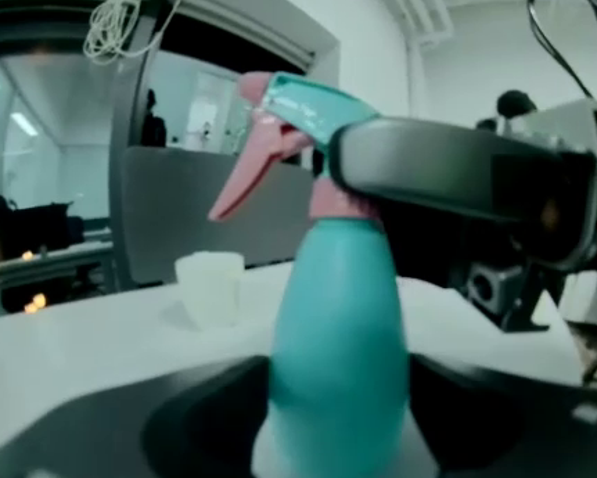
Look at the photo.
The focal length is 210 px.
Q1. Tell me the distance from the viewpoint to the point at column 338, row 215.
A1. Maybe 0.094 m.

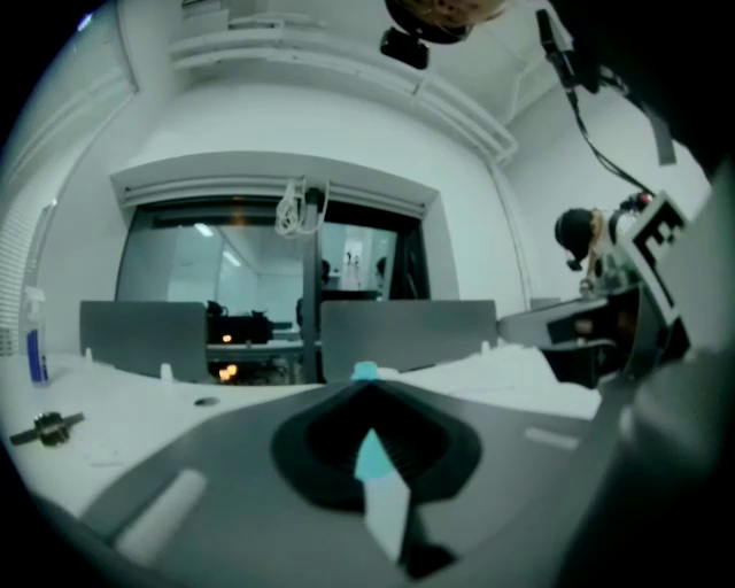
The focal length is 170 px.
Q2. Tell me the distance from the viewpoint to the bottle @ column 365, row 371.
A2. Maybe 0.197 m.

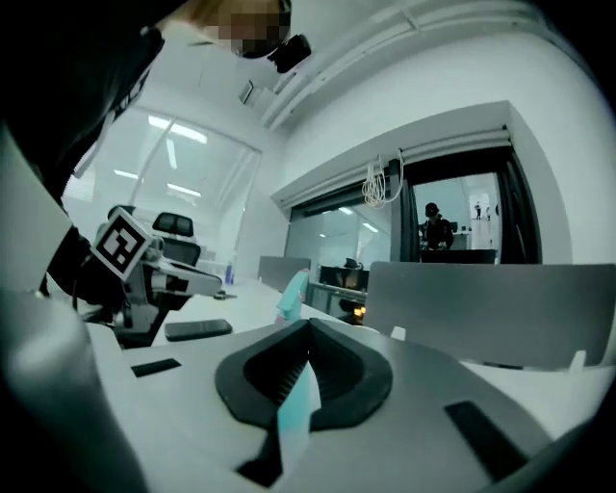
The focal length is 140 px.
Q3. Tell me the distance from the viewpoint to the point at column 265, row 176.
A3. Maybe 1.690 m.

